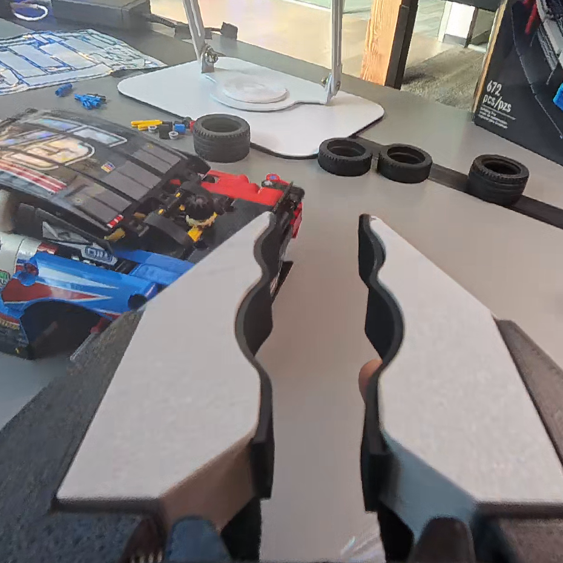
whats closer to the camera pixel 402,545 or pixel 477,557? Pixel 477,557.
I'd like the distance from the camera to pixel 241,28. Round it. 3.32 m.
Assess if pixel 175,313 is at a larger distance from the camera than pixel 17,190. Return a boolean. False
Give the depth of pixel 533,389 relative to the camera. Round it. 0.08 m.
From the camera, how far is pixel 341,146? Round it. 0.39 m.
